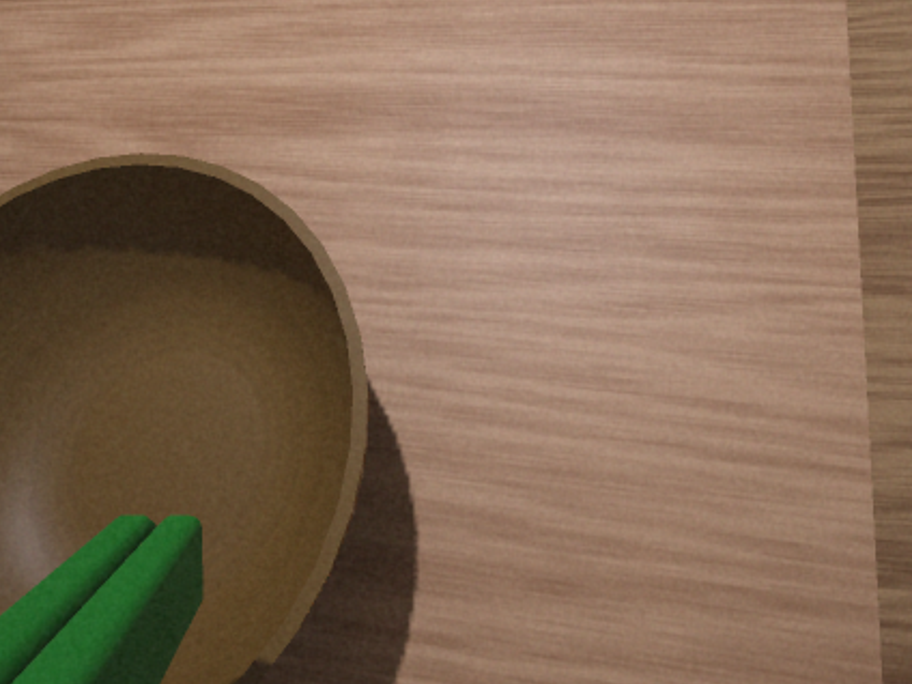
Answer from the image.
Please give the horizontal and the vertical move that line up the jaws with the surface at (x=603, y=181). I need it in cm.
Answer:
Approximately 8.2 centimetres right and 5.4 centimetres up.
Is the bowl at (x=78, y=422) less than 20 centimetres from where the fingers end? Write 1 for yes and 0 for no.
Answer:
1
The surface at (x=198, y=297) closer than 23 centimetres to the fingertips? Write 1 for yes and 0 for no.
Answer:
1
how far in front of the tool tip is the surface at (x=603, y=181), along the approach
I need it in cm.
Answer:
About 9.2 centimetres.
